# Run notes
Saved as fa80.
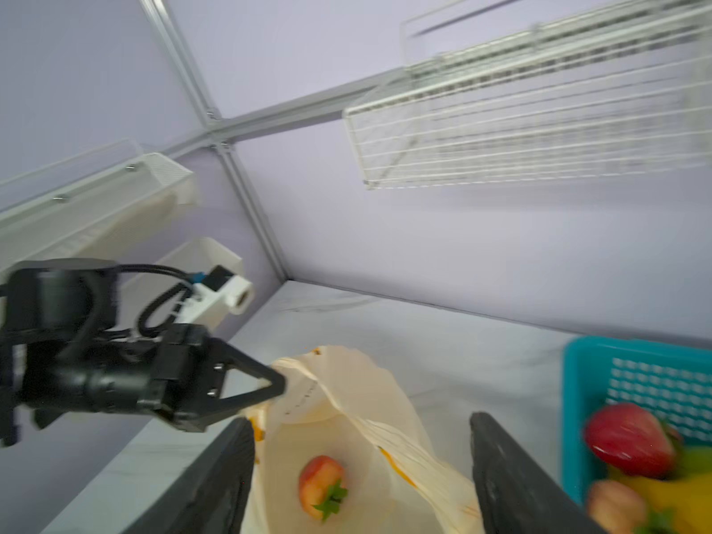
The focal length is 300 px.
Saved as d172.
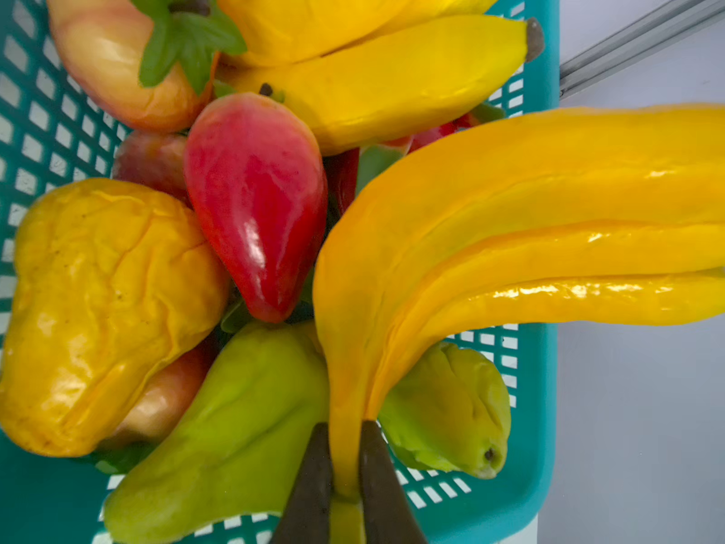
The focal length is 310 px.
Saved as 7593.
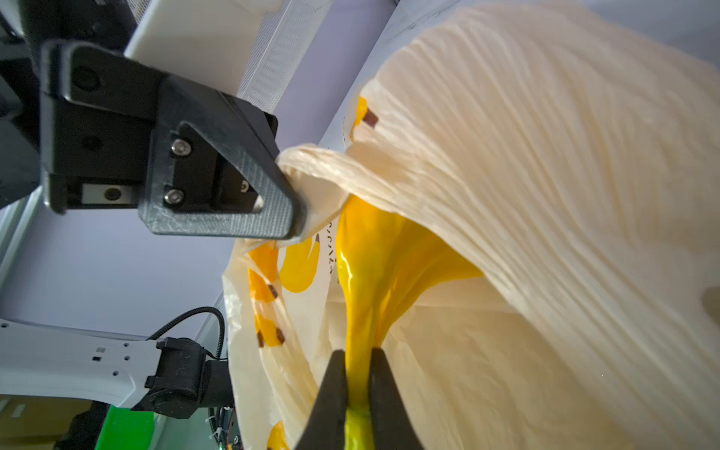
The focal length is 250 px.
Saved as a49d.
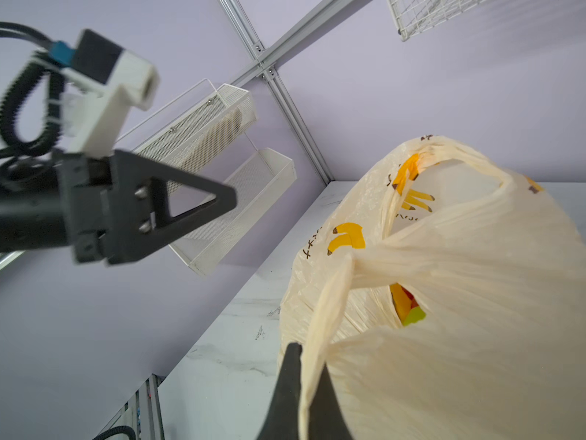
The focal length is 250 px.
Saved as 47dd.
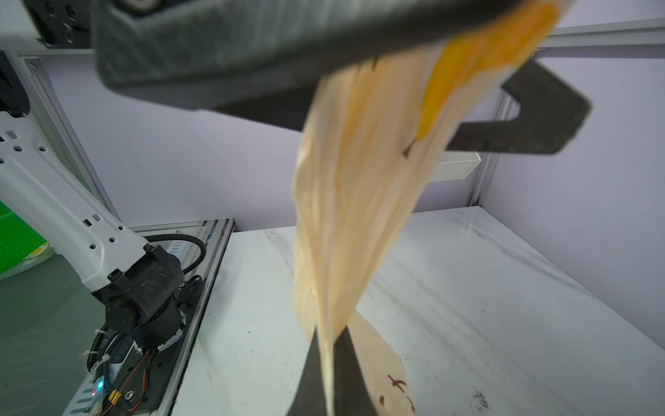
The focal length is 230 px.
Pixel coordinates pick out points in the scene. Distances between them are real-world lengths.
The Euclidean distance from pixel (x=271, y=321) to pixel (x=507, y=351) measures 37.2 centimeters.
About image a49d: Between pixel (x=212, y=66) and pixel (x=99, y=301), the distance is 58.4 centimeters.
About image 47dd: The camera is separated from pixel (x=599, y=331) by 37.1 centimeters.
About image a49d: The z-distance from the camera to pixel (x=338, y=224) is 24.3 centimeters.
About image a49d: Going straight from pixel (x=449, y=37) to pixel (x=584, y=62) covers 16.5 centimeters.
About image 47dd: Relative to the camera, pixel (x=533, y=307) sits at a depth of 40.9 centimeters.
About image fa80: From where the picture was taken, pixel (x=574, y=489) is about 24.6 centimeters away.
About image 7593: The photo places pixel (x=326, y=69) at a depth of 57.8 centimeters.
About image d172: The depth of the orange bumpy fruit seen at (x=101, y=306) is 8.7 centimeters.
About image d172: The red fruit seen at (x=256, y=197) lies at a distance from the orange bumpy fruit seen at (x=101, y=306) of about 5.6 centimeters.
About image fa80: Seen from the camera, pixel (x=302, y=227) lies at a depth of 71.8 centimeters.
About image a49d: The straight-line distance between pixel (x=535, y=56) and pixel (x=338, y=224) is 36.3 centimeters.
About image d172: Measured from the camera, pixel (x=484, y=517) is 15.5 centimeters away.
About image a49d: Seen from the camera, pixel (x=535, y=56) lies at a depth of 31.7 centimeters.
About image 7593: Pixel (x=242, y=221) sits 10.0 centimeters from the camera.
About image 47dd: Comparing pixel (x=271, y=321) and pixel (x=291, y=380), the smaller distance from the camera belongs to pixel (x=291, y=380).
